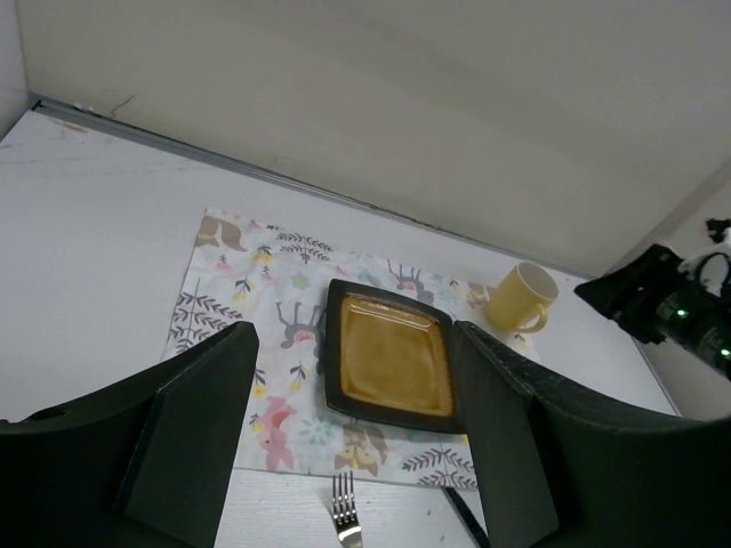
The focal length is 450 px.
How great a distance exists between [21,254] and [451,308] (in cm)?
55.7

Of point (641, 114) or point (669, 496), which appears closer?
point (669, 496)

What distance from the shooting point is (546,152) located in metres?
0.790

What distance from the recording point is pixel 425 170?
2.588 ft

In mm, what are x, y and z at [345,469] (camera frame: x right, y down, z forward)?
(-24, 195, 459)

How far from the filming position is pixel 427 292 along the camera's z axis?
27.86 inches

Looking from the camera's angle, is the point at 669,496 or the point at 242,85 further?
the point at 242,85

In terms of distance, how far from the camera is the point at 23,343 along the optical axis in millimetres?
406

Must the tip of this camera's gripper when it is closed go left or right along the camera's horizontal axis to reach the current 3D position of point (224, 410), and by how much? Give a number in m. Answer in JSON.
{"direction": "left", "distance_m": 0.031}

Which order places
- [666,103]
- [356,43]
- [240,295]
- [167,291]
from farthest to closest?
1. [666,103]
2. [356,43]
3. [240,295]
4. [167,291]

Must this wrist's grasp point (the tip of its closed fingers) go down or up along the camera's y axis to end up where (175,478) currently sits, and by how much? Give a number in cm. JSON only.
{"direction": "down", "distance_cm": 2.3}

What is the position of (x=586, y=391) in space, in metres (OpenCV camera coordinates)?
(0.043, 0.022, 0.087)

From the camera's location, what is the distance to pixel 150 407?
7.9 cm

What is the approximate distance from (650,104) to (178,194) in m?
0.769

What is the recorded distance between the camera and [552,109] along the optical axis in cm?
73.0

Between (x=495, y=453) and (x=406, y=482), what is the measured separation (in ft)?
1.386

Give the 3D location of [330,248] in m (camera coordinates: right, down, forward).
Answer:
(-0.057, -0.048, 0.677)

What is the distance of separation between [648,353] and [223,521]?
898mm

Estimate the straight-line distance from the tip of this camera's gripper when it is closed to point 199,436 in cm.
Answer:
6.3

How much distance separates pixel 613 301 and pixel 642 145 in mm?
442

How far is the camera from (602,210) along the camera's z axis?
0.909 m

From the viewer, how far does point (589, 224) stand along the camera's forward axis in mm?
932

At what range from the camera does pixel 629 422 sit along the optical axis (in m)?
0.062

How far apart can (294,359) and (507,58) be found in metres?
0.532

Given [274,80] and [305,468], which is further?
[274,80]

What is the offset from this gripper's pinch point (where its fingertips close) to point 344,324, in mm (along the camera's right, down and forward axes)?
(-25, 41, 427)

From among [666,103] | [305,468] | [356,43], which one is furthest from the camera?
[666,103]
